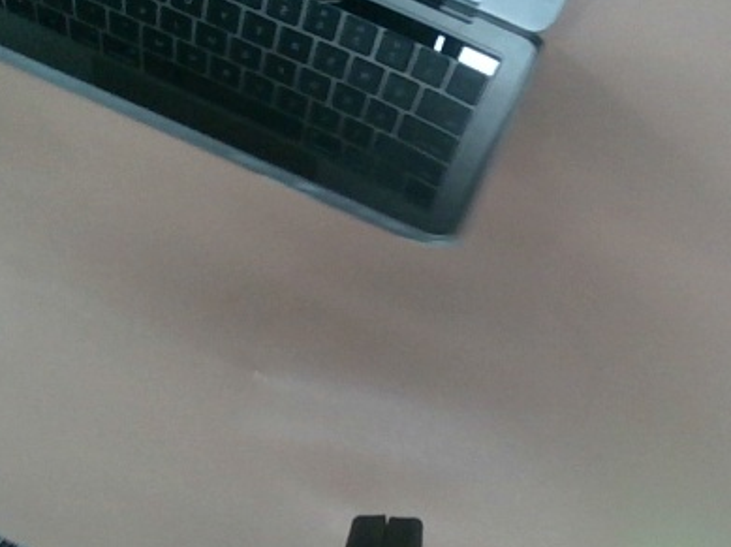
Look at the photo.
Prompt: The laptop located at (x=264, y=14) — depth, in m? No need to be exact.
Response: Looks like 0.35 metres.

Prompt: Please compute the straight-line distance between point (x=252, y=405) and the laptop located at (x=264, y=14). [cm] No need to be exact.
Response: The distance is about 24 centimetres.

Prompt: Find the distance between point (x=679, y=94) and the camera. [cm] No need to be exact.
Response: 32 centimetres or so.

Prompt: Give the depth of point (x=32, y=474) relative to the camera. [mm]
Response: I'd say 577 millimetres.

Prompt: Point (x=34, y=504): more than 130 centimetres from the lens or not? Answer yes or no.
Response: No

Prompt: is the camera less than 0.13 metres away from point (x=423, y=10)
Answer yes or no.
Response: No

